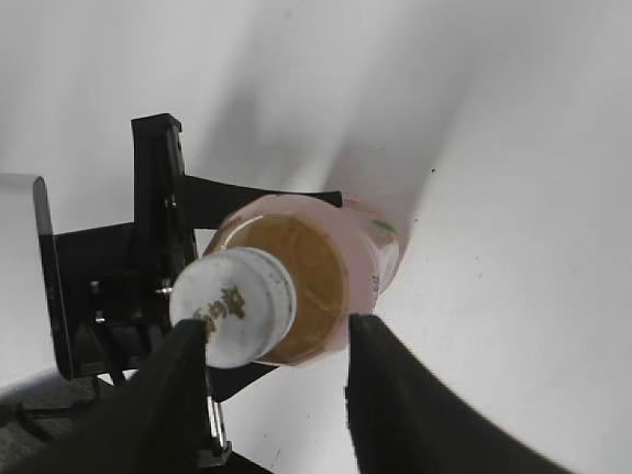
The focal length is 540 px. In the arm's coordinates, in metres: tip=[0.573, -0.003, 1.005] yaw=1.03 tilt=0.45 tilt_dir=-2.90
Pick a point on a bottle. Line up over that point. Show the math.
Bottle: at (322, 263)
Going straight down, the gripper lands at: (325, 308)
Gap right in the image ≈ -0.001 m
Gap up in the image ≈ 0.013 m
Image right, in the arm's axes = (cos(yaw), sin(yaw)) = (cos(1.03), sin(1.03)) = (0.515, 0.857)
Image up, in the arm's axes = (-sin(yaw), cos(yaw)) = (-0.857, 0.515)
Move = gap right * image right + gap up * image up = -0.001 * (0.515, 0.857) + 0.013 * (-0.857, 0.515) = (-0.012, 0.006) m
Target = tip + move = (0.573, -0.003) + (-0.012, 0.006) = (0.561, 0.003) m
Length of the move = sqrt((-0.012)^2 + 0.006^2) = 0.013 m
Lined up before the move (within 0.02 m)? 0.013 < 0.02, so yes
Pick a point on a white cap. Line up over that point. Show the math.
White cap: at (240, 288)
Going straight down, the gripper lands at: (325, 308)
Gap right in the image ≈ -0.013 m
Gap up in the image ≈ 0.013 m
Image right, in the arm's axes = (cos(yaw), sin(yaw)) = (cos(1.03), sin(1.03)) = (0.515, 0.857)
Image up, in the arm's axes = (-sin(yaw), cos(yaw)) = (-0.857, 0.515)
Move = gap right * image right + gap up * image up = -0.013 * (0.515, 0.857) + 0.013 * (-0.857, 0.515) = (-0.018, -0.004) m
Target = tip + move = (0.573, -0.003) + (-0.018, -0.004) = (0.555, -0.007) m
Length of the move = sqrt((-0.018)^2 + (-0.004)^2) = 0.018 m
Lined up before the move (within 0.02 m)? 0.018 < 0.02, so yes
